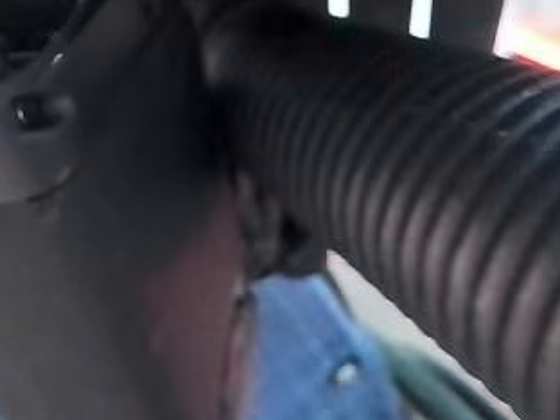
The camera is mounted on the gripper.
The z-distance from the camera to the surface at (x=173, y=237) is 2.9 in.
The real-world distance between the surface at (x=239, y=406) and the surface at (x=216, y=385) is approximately 0.4 in.
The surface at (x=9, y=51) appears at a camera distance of 2.3 in.
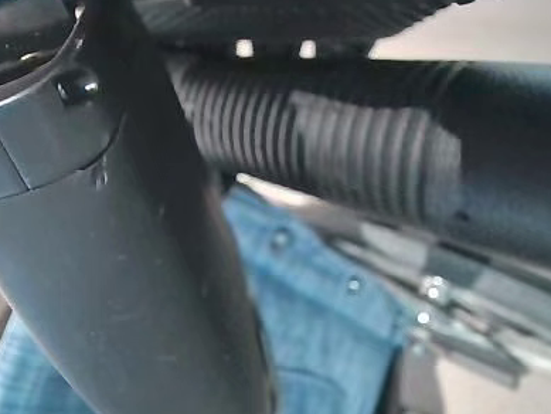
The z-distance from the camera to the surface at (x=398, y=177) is 4.5 in.
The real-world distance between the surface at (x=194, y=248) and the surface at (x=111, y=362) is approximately 1.0 in.
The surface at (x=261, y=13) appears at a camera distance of 2.5 in.
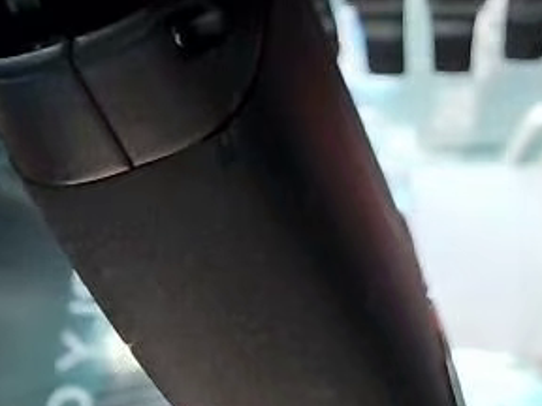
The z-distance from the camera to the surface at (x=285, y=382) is 3.2 in.
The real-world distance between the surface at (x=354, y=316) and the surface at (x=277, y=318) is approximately 0.4 in.
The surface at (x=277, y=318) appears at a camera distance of 2.9 in.
